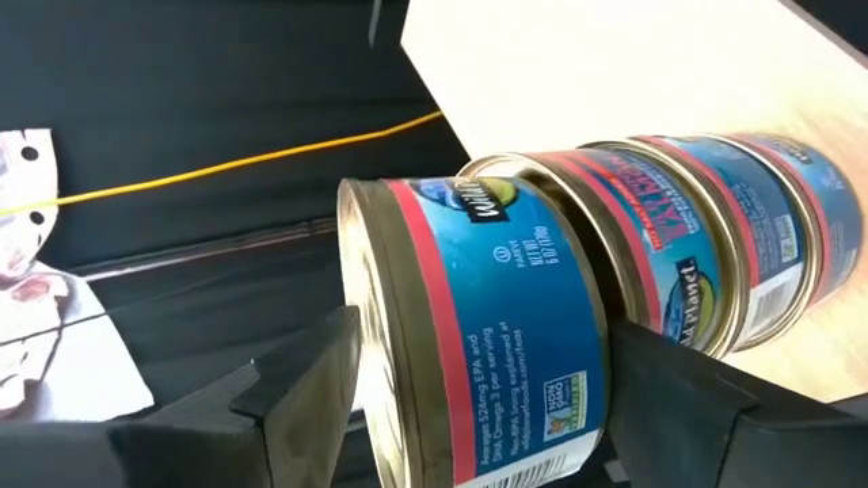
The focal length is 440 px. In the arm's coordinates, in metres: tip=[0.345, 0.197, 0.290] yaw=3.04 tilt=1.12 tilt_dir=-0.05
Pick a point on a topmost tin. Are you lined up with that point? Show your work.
Topmost tin: at (474, 354)
Where the gripper would land, going straight down: (820, 230)
Error right in the picture ≈ 0.018 m (measured in the arm's xy plane; from this camera angle, the point appears left of the landing spot)
Error up in the picture ≈ 0.008 m (measured in the arm's xy plane; from this camera angle, the point appears below the landing spot)
Picture right, in the arm's axes = (cos(yaw), sin(yaw)) = (cos(3.04), sin(3.04)) = (-0.995, 0.101)
Picture up, in the arm's axes = (-sin(yaw), cos(yaw)) = (-0.101, -0.995)
Move = error right × picture right + error up × picture up = 0.018 × (-0.995, 0.101) + 0.008 × (-0.101, -0.995) = (-0.019, -0.006) m
Target = tip + move = (0.345, 0.197) + (-0.019, -0.006) = (0.326, 0.191) m
Length of the move = √((-0.019)² + (-0.006)²) = 0.01992 m
Lined up (within 0.02 m)? 0.01992 < 0.02, so yes
